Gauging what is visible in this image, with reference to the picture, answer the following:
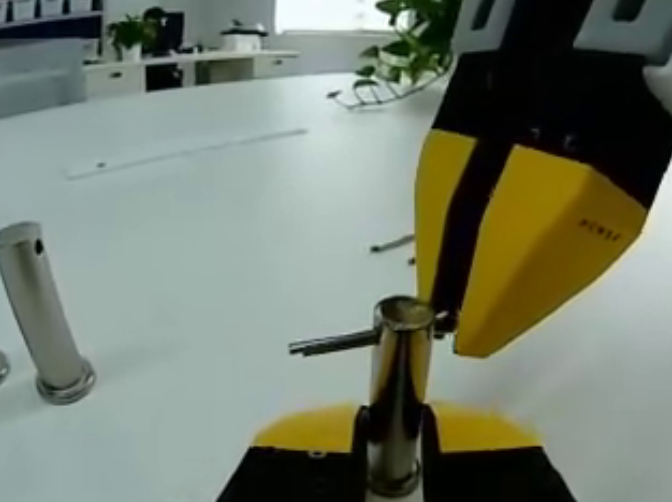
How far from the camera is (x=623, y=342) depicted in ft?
0.572

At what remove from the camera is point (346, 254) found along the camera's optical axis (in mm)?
257

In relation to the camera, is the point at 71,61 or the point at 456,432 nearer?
the point at 456,432

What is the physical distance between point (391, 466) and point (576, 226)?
0.262ft

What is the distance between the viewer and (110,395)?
0.491 feet

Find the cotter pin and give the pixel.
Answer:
[338, 342]

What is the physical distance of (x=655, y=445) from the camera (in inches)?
4.73

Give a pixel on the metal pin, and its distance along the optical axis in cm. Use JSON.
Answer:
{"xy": [400, 370], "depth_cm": 9.9}

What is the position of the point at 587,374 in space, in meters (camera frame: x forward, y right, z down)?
(0.160, 0.100, 0.053)

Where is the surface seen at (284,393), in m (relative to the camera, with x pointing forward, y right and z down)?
(0.158, -0.019, 0.052)

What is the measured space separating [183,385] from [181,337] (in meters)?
0.030

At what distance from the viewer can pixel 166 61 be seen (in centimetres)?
280.4

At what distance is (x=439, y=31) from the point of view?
0.705 meters

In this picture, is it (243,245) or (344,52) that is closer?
(243,245)

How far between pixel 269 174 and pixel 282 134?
162mm

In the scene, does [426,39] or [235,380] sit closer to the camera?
[235,380]

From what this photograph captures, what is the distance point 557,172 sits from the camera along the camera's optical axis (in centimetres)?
7.6

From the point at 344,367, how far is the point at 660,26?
0.496ft

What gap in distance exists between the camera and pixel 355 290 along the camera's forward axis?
22.3 centimetres
